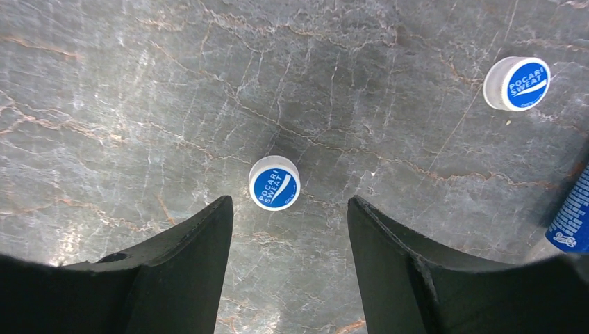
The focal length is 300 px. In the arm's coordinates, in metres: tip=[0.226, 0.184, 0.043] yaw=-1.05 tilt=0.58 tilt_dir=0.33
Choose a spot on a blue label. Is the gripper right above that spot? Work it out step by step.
Blue label: pixel (528, 83)
Going straight down, the gripper lands at: (285, 185)
Offset right in the picture: about 0.137 m
Offset up in the picture: about 0.054 m
Picture right, in the arm's axes = (cos(yaw), sin(yaw)) = (cos(-1.05), sin(-1.05)) = (0.498, -0.867)
Picture up, in the arm's axes = (-sin(yaw), cos(yaw)) = (0.867, 0.498)
Move = offset right * picture right + offset up * picture up = 0.137 * (0.498, -0.867) + 0.054 * (0.867, 0.498) = (0.115, -0.092) m
Goal = tip + move = (0.226, 0.184) + (0.115, -0.092) = (0.341, 0.092) m
Distance to move = sqrt(0.115^2 + (-0.092)^2) = 0.147 m
Lined up (within 0.02 m)? 0.147 >= 0.02, so no
